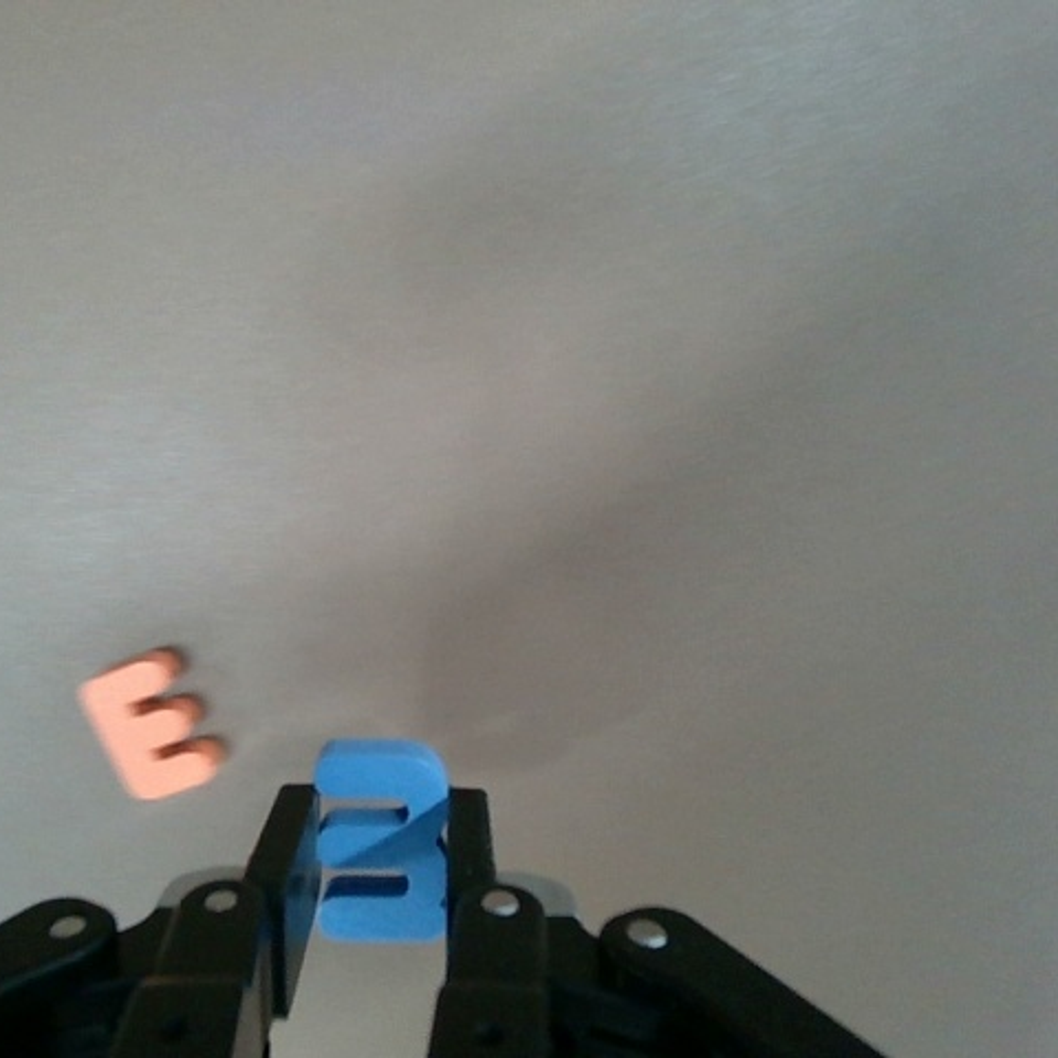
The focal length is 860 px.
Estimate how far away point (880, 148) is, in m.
0.172
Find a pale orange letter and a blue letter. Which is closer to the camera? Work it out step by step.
Pale orange letter: pixel (153, 730), depth ≈ 19.3 cm
Blue letter: pixel (375, 847), depth ≈ 15.1 cm
Depths: 15.1 < 19.3
Closer: blue letter
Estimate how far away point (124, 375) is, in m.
0.184
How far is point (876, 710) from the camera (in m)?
0.197
